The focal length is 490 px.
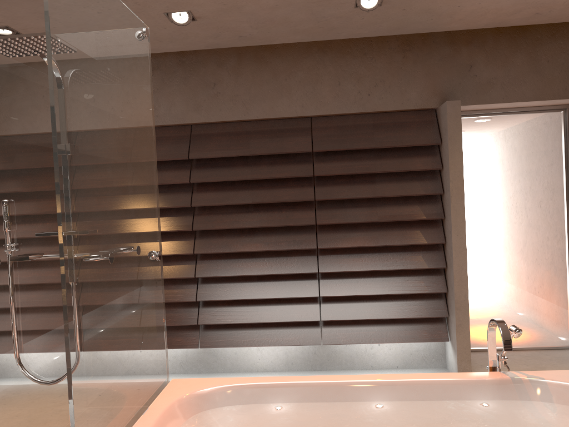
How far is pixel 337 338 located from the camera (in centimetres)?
387

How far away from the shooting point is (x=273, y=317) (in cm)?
390

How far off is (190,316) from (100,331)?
230 centimetres

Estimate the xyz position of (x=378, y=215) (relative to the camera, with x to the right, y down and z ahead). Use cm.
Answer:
(73, 2, 382)

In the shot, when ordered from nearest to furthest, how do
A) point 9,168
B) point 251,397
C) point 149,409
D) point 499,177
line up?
point 149,409
point 251,397
point 9,168
point 499,177

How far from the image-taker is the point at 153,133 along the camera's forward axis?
2.35 m

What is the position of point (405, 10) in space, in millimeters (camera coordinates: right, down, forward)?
(762, -1280, 3106)

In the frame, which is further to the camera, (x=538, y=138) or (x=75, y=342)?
(x=538, y=138)

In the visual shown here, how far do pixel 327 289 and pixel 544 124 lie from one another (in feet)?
7.32

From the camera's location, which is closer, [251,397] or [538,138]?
[251,397]

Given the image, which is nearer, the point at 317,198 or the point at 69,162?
the point at 69,162

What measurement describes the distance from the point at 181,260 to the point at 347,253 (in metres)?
1.34

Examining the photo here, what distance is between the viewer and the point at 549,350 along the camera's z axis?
4.05 meters

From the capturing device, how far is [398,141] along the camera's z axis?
12.4 feet

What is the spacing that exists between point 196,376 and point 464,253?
2341mm

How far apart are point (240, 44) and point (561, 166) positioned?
2.75 metres

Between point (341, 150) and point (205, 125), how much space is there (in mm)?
1134

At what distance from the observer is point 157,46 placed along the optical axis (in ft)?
11.7

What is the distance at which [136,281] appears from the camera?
2059 mm

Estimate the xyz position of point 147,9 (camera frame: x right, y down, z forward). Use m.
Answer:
(-0.80, -1.20, 2.89)

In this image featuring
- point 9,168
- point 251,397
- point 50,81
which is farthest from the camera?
point 9,168

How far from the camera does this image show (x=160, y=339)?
7.59 ft

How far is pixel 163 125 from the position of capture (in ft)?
13.2
